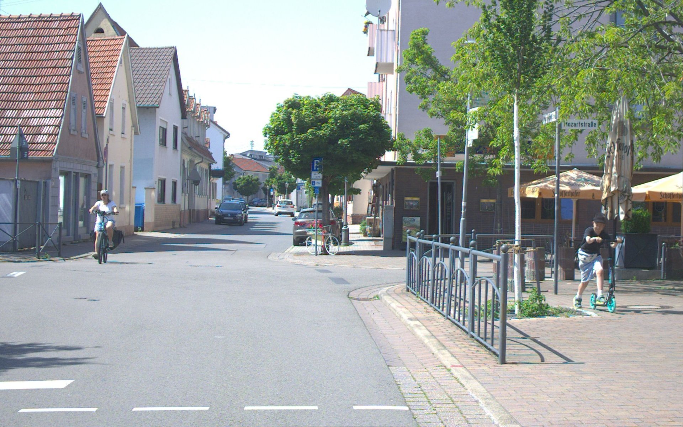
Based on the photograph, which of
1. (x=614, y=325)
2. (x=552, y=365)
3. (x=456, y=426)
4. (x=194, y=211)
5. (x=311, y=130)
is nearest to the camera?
(x=456, y=426)

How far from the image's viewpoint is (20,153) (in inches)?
1479

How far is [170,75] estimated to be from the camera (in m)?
59.1

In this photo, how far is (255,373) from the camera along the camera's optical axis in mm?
10543

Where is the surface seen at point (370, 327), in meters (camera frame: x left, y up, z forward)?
(-0.38, -1.43, 14.78)

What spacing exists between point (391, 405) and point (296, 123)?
29.5 metres

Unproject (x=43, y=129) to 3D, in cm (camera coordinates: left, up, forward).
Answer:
(925, 247, 3820)

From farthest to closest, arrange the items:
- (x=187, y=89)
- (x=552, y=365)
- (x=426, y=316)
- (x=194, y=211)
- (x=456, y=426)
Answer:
1. (x=194, y=211)
2. (x=187, y=89)
3. (x=426, y=316)
4. (x=552, y=365)
5. (x=456, y=426)

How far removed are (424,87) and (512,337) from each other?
72.2 ft

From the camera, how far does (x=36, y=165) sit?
37.7 metres

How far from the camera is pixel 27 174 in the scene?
37842mm

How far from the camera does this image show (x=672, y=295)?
64.1ft

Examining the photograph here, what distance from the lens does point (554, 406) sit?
866cm

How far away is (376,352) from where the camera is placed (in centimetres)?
1205

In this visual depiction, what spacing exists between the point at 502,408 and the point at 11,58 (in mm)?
34624

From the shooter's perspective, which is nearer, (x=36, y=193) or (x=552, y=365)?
(x=552, y=365)

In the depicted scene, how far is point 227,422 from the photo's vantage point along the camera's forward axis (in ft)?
26.1

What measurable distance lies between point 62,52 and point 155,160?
1763 cm

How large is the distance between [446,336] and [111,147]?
3241 centimetres

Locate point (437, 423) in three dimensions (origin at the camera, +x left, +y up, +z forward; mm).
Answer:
(-639, -1388, 7943)

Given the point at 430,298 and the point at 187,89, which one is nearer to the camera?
the point at 430,298

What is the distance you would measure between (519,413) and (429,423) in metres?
0.77

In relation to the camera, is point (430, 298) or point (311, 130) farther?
point (311, 130)
